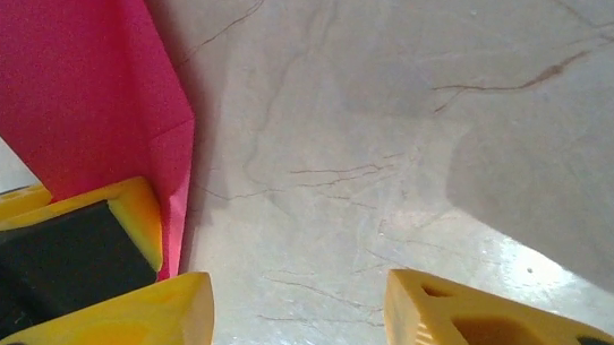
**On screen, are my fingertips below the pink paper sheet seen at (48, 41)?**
yes

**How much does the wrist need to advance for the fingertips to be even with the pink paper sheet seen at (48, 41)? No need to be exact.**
approx. 4 in

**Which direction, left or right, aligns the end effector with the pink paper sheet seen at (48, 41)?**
left

